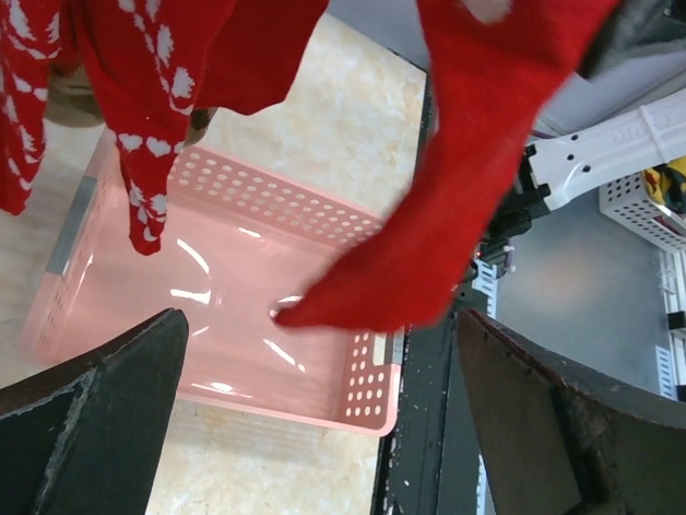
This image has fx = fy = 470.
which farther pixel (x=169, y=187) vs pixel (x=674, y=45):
pixel (x=169, y=187)
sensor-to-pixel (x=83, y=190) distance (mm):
345
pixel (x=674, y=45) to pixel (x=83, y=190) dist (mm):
357
